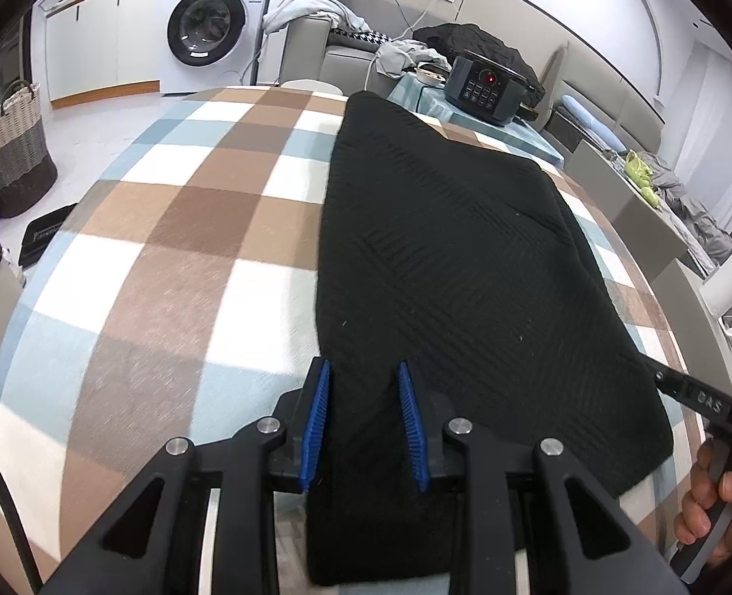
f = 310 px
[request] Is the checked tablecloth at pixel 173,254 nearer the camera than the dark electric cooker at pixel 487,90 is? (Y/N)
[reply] Y
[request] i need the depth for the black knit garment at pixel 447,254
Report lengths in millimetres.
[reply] 187
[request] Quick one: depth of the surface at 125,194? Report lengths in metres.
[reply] 0.168
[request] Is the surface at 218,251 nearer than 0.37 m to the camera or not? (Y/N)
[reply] Y
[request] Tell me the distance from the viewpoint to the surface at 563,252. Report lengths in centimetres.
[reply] 22.1
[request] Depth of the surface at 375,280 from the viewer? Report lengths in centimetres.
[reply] 16.2
